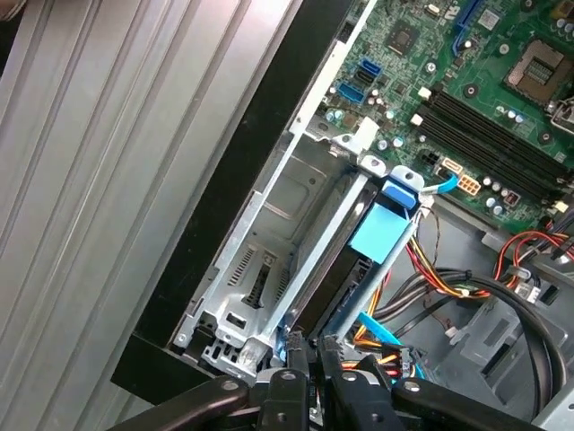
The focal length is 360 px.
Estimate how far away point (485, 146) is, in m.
0.302
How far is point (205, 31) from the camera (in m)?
0.321
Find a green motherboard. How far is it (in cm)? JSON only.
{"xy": [493, 60], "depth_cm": 29.2}
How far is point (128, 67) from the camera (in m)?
0.330
